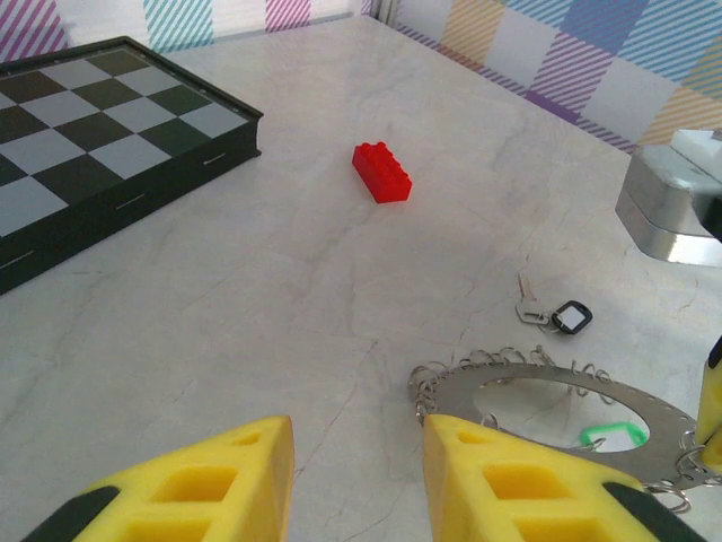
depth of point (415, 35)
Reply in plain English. Looking through the camera, point (415, 35) is about 0.774 metres away.
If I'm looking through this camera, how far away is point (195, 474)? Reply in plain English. The camera sees point (195, 474) at a depth of 0.072 metres.
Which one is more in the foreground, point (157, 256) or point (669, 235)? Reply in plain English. Looking at point (157, 256) and point (669, 235), the camera sits closer to point (669, 235).
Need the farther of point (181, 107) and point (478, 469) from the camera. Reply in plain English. For point (181, 107) versus point (478, 469), the deeper object is point (181, 107).
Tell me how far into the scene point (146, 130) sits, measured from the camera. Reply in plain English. Point (146, 130) is at a depth of 0.339 metres.
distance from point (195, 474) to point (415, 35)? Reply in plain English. Point (415, 35) lies at a distance from point (195, 474) of about 0.844 metres.
